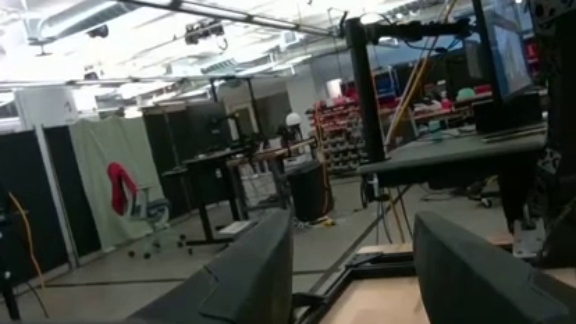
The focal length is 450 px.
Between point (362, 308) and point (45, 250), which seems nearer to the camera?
point (362, 308)

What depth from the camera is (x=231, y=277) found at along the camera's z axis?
73mm

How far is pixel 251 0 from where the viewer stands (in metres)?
5.054

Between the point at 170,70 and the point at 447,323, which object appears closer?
the point at 447,323

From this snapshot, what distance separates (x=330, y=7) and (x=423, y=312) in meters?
4.886

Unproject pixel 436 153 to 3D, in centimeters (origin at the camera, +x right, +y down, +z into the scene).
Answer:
(39.1, -2.2, 116.6)

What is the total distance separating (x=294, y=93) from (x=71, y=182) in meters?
2.523

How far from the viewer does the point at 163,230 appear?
5.006 metres

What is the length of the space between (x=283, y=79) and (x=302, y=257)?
2.470m

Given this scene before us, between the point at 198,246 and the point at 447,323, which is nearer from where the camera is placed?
the point at 447,323

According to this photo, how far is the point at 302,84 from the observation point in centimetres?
525.5

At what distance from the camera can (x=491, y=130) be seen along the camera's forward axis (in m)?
1.215

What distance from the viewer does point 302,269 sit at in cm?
330.2

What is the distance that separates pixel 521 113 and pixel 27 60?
5067 millimetres

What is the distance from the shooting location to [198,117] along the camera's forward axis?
16.630 feet

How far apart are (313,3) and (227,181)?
2.286m

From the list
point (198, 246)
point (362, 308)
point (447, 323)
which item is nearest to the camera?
point (447, 323)

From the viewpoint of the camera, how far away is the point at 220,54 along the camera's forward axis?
541.6 cm

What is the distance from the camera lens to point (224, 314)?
6.1 centimetres

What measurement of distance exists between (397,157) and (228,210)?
3663 millimetres

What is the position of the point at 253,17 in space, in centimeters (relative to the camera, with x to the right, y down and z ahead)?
(-38.1, -164.2, 509.2)

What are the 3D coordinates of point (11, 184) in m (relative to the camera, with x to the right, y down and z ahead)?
(-2.508, 0.200, 4.221)

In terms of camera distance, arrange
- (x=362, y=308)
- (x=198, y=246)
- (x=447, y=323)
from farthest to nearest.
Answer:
(x=198, y=246)
(x=362, y=308)
(x=447, y=323)
